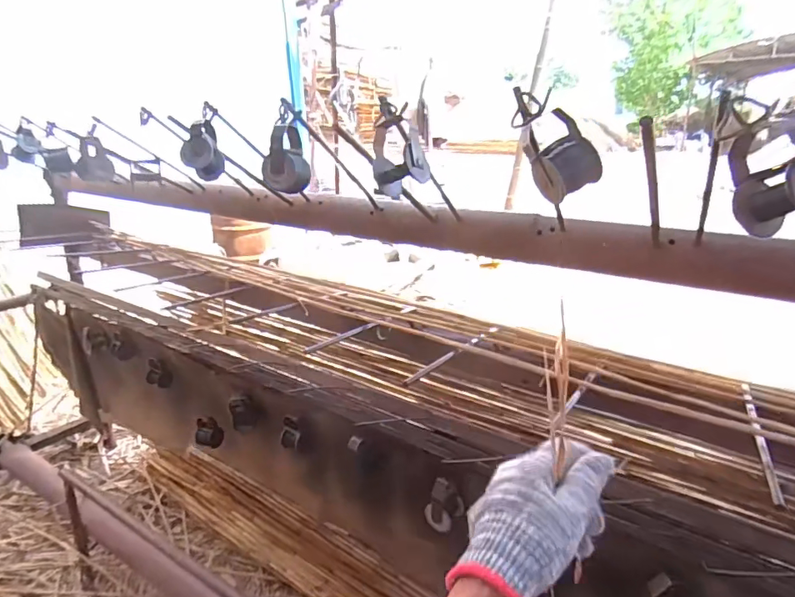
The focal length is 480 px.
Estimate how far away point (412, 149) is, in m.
0.48
